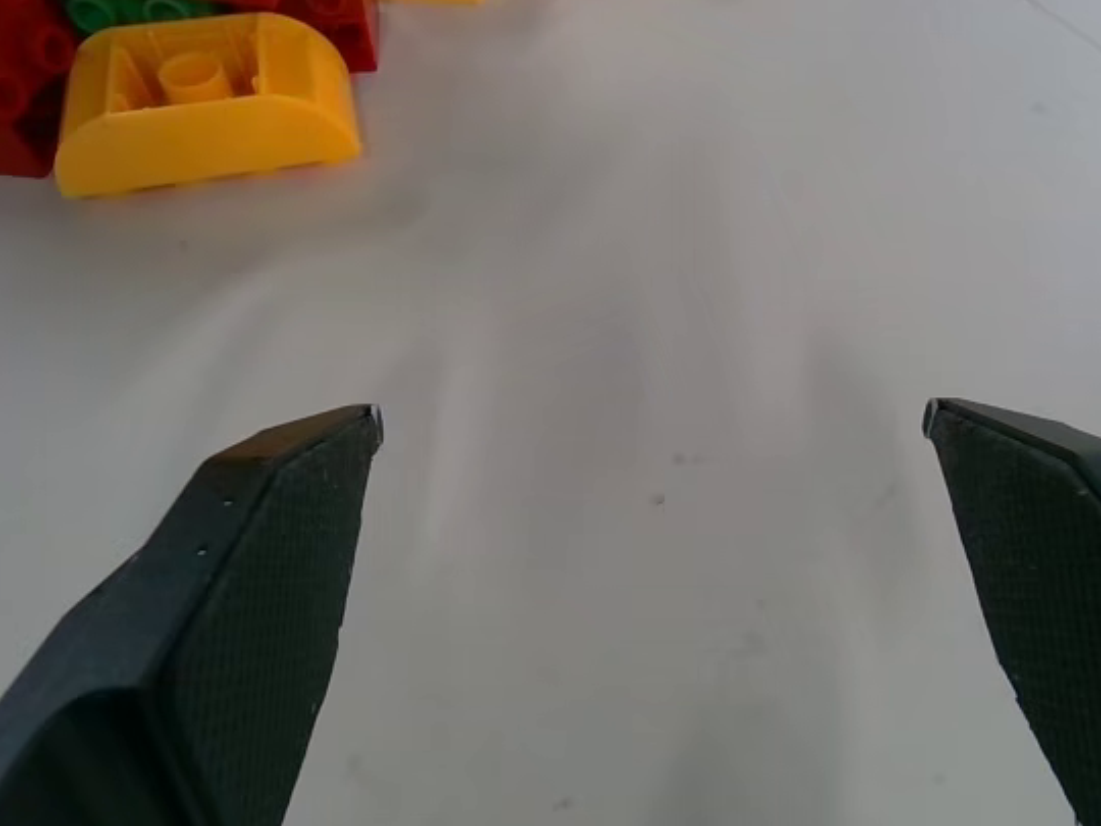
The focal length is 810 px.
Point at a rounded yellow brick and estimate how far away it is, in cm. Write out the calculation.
Location: (206, 109)
Endpoints: (63, 119), (349, 78)
Apparent span = sqrt((349 - 63)^2 + (119 - 78)^2) = 289 px
True span: about 5.5 cm
Depth = focal length * true span / apparent span = 810 * 5.5 / 289 = 15.4 cm
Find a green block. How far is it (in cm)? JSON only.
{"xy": [129, 7], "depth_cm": 16.0}
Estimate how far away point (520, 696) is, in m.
0.12
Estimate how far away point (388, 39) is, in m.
0.20
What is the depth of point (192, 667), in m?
0.06
